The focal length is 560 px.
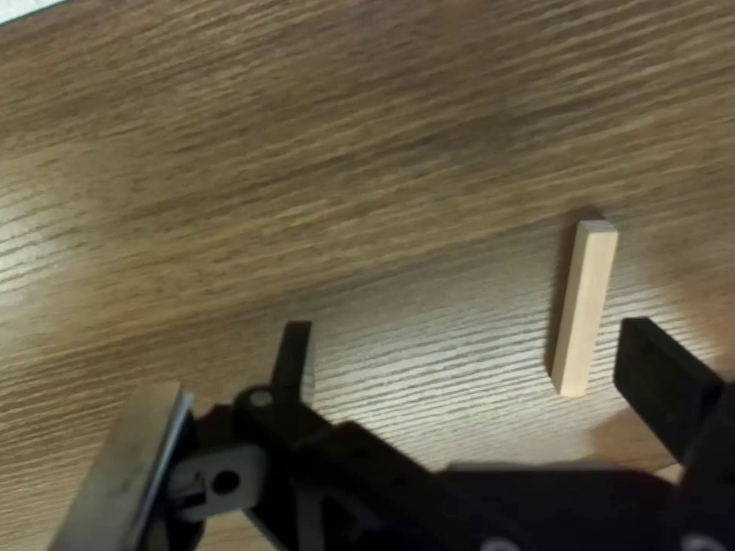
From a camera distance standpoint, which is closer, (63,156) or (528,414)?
(63,156)

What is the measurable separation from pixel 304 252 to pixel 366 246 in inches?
0.85

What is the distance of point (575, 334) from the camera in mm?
204

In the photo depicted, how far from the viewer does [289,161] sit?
179mm

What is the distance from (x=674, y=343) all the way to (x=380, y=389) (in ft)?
0.388

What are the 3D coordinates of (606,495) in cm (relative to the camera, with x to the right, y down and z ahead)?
(3.7, 3.4, 8.7)

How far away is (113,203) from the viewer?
18.4cm

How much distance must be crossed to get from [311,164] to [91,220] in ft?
0.247

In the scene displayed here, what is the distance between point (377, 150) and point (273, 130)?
0.033m

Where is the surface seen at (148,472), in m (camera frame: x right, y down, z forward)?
(-0.035, 0.032, 0.090)

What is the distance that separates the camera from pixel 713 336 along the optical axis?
217 millimetres

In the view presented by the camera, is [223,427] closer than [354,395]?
Yes

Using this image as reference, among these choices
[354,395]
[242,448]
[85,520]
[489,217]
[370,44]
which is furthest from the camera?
[354,395]

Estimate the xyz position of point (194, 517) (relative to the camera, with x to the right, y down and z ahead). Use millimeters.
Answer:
(-32, 44, 103)

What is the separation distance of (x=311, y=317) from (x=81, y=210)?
85 millimetres

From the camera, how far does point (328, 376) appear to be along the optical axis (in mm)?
222

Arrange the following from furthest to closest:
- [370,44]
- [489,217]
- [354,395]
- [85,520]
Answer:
[354,395], [489,217], [370,44], [85,520]

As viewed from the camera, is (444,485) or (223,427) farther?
(223,427)

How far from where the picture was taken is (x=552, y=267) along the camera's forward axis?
0.657 ft

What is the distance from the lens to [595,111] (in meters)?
0.174

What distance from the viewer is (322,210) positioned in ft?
0.615

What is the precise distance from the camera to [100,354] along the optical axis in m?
0.213

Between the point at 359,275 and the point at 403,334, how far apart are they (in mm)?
31
